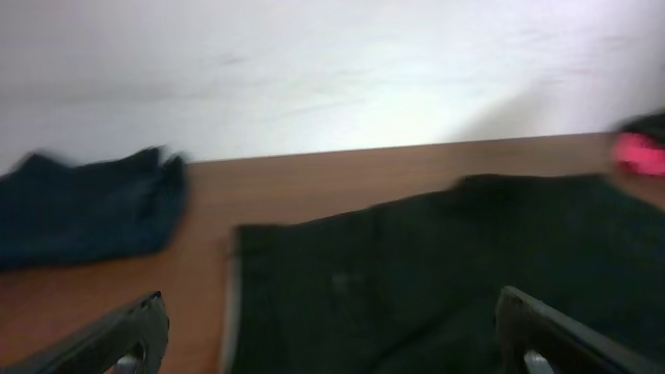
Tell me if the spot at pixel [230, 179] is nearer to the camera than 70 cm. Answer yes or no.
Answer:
yes
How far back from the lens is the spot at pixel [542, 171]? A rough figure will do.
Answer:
around 57 cm
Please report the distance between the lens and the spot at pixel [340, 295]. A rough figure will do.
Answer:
around 33 cm
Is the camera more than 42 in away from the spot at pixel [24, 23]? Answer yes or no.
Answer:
no
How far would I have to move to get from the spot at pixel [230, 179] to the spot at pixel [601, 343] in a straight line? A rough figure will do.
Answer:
around 54 cm
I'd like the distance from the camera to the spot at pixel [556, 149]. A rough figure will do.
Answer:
around 65 cm
